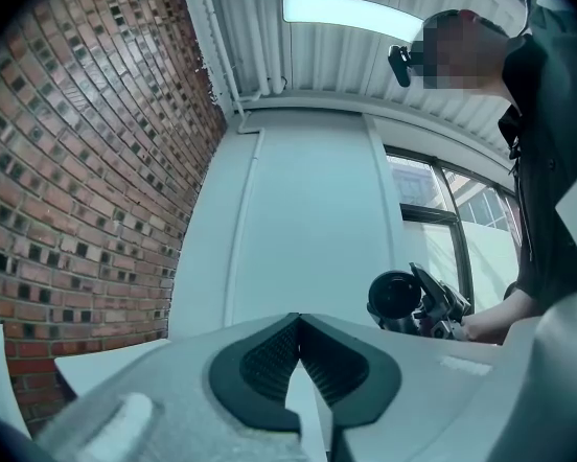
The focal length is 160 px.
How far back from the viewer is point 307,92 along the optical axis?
1258 mm

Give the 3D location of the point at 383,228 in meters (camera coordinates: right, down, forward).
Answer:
(0.569, -0.019, 0.860)

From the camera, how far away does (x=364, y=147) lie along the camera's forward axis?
111.7cm

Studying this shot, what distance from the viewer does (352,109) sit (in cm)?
125.5

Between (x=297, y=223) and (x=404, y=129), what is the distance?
159.6cm

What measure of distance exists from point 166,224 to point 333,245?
94.1 centimetres

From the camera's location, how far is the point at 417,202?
1.29 m

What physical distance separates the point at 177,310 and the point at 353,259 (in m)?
1.05

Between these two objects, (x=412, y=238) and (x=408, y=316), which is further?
(x=412, y=238)

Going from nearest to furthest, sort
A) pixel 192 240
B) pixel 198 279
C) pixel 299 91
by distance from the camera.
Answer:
1. pixel 198 279
2. pixel 192 240
3. pixel 299 91

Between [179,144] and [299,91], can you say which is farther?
[299,91]

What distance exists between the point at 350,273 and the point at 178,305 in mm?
994

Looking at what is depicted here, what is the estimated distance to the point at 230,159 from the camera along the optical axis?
1.13 metres

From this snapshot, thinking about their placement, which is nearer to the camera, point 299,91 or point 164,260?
point 164,260

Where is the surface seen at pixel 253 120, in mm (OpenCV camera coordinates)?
(-339, -1052, 1326)

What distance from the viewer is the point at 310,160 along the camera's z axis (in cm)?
108.1

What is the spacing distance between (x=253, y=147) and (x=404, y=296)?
4.282 feet

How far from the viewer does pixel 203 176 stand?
106.2cm

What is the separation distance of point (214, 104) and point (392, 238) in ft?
5.29

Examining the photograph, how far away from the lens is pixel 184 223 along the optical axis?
0.91 metres

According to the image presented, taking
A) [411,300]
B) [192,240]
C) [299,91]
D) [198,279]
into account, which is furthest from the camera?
[299,91]

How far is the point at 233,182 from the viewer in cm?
104.1

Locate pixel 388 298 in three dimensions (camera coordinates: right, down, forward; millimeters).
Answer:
(172, 116, 229)
